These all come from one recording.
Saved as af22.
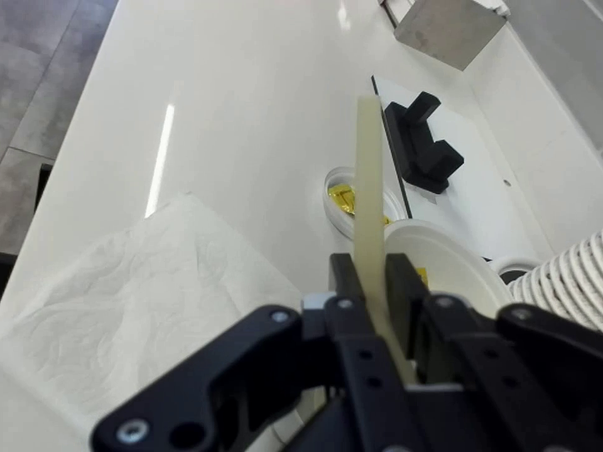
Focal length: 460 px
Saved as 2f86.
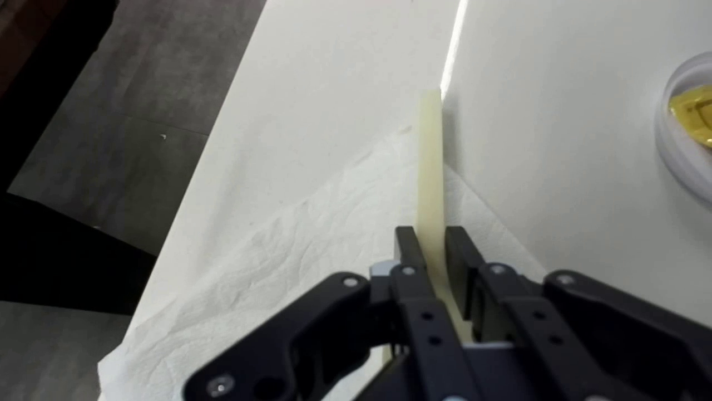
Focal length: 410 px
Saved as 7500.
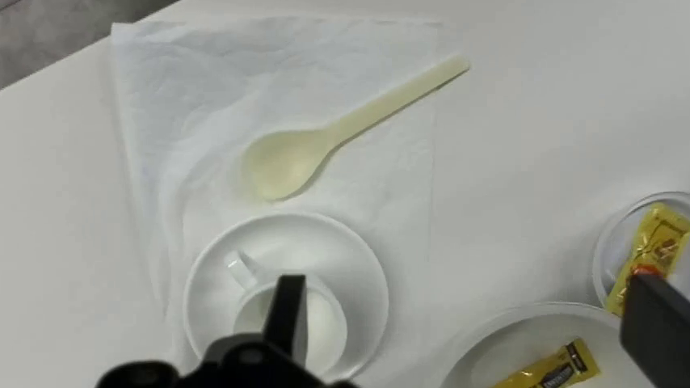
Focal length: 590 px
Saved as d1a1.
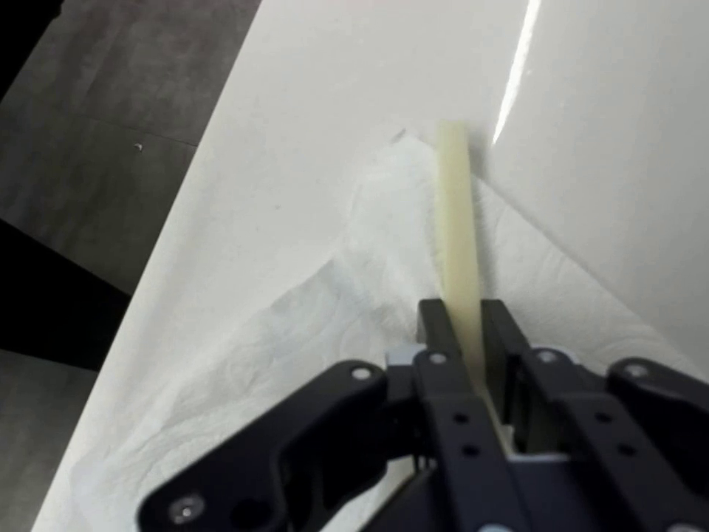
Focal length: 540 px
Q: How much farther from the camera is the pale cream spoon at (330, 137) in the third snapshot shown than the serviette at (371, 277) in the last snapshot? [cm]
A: 17.1 cm.
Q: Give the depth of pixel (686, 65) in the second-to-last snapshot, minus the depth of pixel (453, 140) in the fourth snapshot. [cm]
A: 17.8 cm.
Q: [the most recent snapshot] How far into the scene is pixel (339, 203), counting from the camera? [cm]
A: About 18.7 cm.
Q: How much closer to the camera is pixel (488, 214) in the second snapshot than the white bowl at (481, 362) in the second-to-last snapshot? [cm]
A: 19.4 cm.
